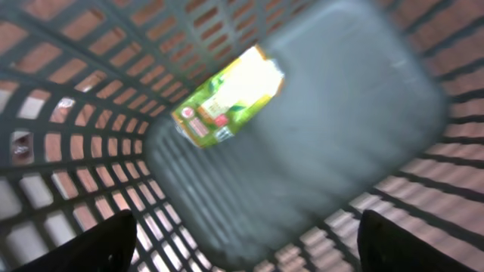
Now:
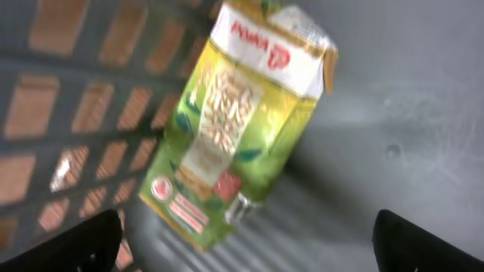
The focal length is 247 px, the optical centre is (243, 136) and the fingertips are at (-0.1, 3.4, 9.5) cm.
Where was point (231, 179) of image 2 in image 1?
[225, 118]
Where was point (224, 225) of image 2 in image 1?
[214, 138]
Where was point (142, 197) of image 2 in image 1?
[173, 114]
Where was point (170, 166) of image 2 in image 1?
[195, 104]
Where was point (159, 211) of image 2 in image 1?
[182, 123]
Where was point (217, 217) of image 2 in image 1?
[212, 133]
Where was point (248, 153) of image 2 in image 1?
[238, 107]
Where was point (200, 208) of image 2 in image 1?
[205, 126]
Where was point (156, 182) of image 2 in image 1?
[185, 109]
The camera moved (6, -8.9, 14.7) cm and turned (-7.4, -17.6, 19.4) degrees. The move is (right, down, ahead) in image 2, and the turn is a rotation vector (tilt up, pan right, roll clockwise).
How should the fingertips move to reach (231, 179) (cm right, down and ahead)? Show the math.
Match in image 1: (225, 118)
Lens distortion: small
Corrected for the turn = (225, 118) rotated by (7.4, 17.6, -19.4) degrees = (290, 79)
Parallax in y = 79 - 179 = -100 px
Pixels from centre = 79 - 136 = -57 px
Depth = (focal length · move down - pixels from centre · move ahead) / parallax = (247 · (-8.9) - (-57) · 14.7) / (-100) = (-2198.3 - (-837.9)) / (-100) = -1360.4 / (-100) = 13.6 cm
Right of the camera = (x - centre x) · depth / focal length = (231 - 243) · 13.6 / 247 = -0.7 cm
Down from the camera = (y - centre y) · depth / focal length = (179 - 136) · 13.6 / 247 = 2.4 cm
Offset = (right, down, depth) - fingertips = (-0.7, 2.4, 13.6) - (-0.1, 3.4, 9.5) = (-0.6, -1.0, 4.1) cm
If I closed now, would that point be between the fingertips? no
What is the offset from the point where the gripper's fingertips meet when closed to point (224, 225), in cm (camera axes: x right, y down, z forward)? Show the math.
Match in image 1: (214, 138)
Lens distortion: small
Corrected for the turn = (214, 138) rotated by (7.4, 17.6, -19.4) degrees = (286, 103)
Parallax in y = 103 - 225 = -122 px
Pixels from centre = 103 - 136 = -33 px
Depth = (focal length · move down - pixels from centre · move ahead) / parallax = (247 · (-8.9) - (-33) · 14.7) / (-122) = (-2198.3 - (-485.1)) / (-122) = -1713.2 / (-122) = 14.0 cm
Right of the camera = (x - centre x) · depth / focal length = (224 - 243) · 14.0 / 247 = -1.1 cm
Down from the camera = (y - centre y) · depth / focal length = (225 - 136) · 14.0 / 247 = 5.0 cm
Offset = (right, down, depth) - fingertips = (-1.1, 5.0, 14.0) - (-0.1, 3.4, 9.5) = (-1.0, 1.6, 4.5) cm
If I closed now, would that point be between the fingertips? no
